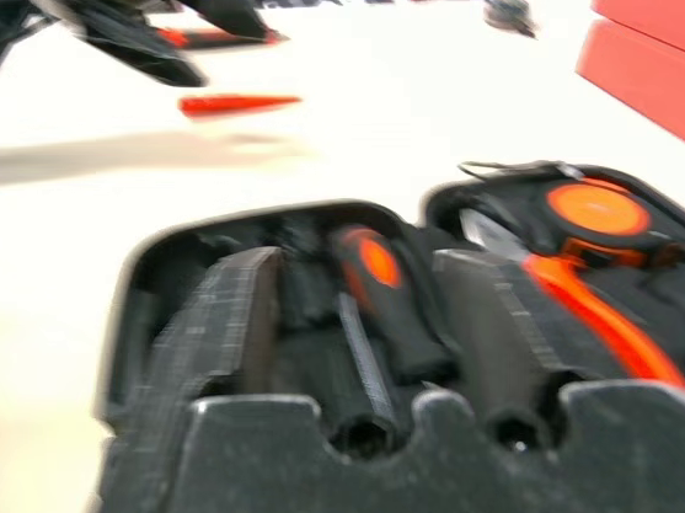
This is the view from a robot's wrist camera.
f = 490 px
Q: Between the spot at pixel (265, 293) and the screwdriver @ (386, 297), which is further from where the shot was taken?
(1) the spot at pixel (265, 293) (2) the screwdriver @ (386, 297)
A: (2) the screwdriver @ (386, 297)
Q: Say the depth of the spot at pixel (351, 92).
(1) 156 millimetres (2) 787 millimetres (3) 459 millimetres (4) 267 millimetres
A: (3) 459 millimetres
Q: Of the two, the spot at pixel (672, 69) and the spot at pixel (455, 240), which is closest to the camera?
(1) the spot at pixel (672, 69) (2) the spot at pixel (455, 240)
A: (2) the spot at pixel (455, 240)
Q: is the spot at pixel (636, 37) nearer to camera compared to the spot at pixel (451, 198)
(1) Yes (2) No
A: (2) No
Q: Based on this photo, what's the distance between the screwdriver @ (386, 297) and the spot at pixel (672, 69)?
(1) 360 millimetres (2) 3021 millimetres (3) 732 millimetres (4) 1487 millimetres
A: (1) 360 millimetres
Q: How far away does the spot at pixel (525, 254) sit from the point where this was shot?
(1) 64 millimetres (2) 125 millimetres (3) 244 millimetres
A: (3) 244 millimetres
